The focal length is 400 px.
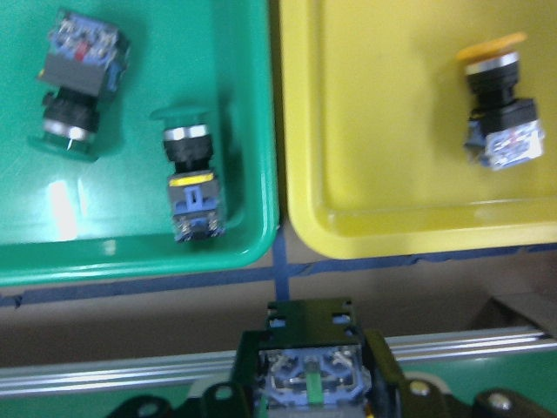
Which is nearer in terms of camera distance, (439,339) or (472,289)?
(439,339)

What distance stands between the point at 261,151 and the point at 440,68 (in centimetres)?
13.1

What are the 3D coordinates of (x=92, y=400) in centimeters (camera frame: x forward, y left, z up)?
(21.6, 10.1, -10.2)

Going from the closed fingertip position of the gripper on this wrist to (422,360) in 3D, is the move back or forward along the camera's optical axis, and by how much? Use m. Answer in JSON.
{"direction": "forward", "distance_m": 0.065}

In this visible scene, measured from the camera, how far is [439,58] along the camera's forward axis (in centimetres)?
26.3

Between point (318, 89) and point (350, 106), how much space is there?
0.080 ft

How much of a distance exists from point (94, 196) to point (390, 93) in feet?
0.67

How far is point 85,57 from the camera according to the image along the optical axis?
8.80 inches

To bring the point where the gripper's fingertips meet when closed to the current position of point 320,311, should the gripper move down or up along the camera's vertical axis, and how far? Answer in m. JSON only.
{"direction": "up", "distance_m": 0.019}

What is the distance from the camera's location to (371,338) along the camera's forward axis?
0.484 ft

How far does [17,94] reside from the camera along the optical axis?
0.25 metres

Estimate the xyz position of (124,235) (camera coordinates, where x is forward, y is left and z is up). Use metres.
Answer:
(0.270, 0.104, -0.018)

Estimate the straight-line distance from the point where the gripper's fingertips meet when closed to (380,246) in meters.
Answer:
0.11

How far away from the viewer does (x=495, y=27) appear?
262 mm

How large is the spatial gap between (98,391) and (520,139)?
0.28m

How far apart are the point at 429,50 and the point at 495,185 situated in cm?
10.4

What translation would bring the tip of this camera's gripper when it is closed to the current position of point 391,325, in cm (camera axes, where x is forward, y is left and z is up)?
(13.6, -6.9, -2.7)

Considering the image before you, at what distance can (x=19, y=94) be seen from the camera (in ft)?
0.83

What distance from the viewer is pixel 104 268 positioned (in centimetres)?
25.2

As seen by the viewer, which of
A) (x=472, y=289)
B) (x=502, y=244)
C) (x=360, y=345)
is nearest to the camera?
(x=360, y=345)

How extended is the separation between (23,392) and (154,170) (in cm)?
14.4

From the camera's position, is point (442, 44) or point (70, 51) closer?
point (70, 51)

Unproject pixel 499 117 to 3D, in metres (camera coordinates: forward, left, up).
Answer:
(0.242, -0.131, 0.055)

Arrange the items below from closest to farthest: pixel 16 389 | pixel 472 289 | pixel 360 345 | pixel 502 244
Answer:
1. pixel 360 345
2. pixel 16 389
3. pixel 502 244
4. pixel 472 289

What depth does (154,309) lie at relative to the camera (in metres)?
0.28

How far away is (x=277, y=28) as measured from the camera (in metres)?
0.24

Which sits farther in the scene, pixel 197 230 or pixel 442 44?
pixel 442 44
